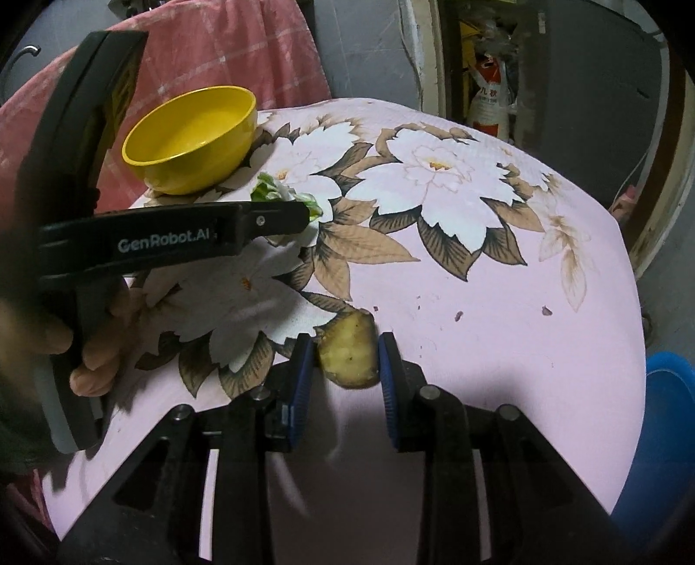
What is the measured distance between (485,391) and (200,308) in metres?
0.159

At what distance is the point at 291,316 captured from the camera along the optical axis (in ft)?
0.458

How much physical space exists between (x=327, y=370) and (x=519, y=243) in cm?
12.3

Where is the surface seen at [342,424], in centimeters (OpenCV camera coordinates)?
(0.0, 6.3, 10.1)

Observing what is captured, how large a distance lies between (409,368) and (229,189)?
206mm

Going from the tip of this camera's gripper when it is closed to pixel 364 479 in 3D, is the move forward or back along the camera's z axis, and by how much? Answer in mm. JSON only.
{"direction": "back", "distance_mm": 45}

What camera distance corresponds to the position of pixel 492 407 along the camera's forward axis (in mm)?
90

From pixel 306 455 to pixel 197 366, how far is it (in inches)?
2.85

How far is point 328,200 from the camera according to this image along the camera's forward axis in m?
0.176

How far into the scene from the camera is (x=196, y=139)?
0.813 feet

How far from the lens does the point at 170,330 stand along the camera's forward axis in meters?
0.134

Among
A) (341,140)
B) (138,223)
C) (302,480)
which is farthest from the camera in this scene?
(341,140)

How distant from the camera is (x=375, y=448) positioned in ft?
0.303

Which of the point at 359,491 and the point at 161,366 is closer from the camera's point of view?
the point at 359,491

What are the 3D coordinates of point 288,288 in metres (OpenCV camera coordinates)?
(-0.031, 0.007, 0.151)

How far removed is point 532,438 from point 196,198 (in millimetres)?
276

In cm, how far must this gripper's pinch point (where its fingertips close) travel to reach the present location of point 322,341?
1.4

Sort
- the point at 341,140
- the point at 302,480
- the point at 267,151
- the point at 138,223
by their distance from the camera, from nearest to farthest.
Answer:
1. the point at 138,223
2. the point at 302,480
3. the point at 341,140
4. the point at 267,151

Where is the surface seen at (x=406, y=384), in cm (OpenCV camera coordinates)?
(2.2, 3.7, 8.5)

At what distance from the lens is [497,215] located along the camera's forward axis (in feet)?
0.447

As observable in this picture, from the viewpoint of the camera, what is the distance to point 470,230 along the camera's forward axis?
0.139 meters

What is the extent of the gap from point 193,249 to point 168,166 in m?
0.143

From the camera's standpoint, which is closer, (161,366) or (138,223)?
(138,223)

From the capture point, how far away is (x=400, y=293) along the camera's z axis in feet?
0.443

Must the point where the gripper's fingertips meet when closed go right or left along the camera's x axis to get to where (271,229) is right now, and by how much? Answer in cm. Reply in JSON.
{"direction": "left", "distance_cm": 3.5}

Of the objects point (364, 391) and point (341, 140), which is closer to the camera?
point (364, 391)

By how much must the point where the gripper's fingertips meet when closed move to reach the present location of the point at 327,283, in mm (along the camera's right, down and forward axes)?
(-10, -33, 20)
